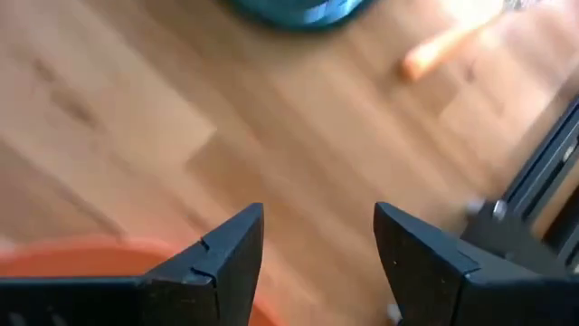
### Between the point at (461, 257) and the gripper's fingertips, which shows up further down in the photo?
the point at (461, 257)

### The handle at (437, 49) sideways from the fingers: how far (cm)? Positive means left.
-10.3

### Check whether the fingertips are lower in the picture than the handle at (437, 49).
yes

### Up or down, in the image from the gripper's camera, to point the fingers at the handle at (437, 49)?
up

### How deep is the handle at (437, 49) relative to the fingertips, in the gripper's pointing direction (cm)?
15.4

